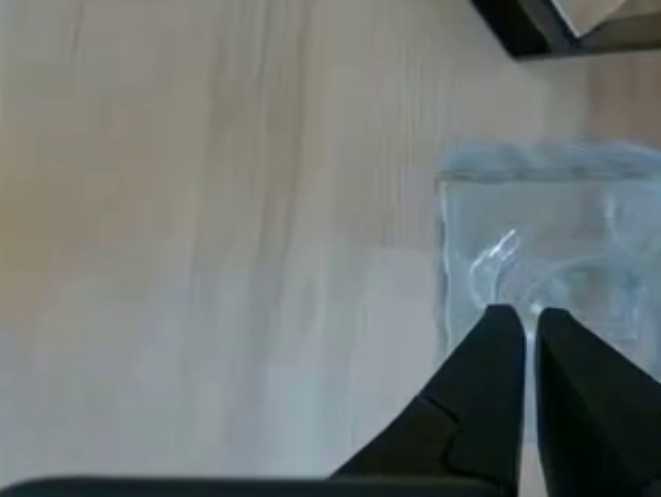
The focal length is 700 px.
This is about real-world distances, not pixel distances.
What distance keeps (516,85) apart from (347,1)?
50mm

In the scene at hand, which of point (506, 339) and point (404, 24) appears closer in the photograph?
point (506, 339)

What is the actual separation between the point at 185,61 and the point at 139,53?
0.41 inches

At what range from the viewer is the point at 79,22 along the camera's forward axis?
0.578ft

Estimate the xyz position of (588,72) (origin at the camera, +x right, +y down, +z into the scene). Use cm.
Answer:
(7.1, -4.9, 18.4)

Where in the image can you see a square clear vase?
(579, 265)

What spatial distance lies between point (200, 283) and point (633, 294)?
0.12m

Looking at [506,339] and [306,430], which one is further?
[306,430]

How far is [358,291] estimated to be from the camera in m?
0.19

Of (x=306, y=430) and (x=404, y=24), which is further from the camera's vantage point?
(x=306, y=430)

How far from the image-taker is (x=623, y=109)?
0.613 feet

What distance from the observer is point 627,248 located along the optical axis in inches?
7.28

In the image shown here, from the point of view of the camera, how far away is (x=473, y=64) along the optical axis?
0.18 meters

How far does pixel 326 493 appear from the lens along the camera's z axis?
36 mm

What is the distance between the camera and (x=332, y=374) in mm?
198

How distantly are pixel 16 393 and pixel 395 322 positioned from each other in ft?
0.32

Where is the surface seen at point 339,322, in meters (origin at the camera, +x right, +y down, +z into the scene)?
(0.003, 0.020, 0.195)

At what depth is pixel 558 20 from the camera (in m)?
0.14
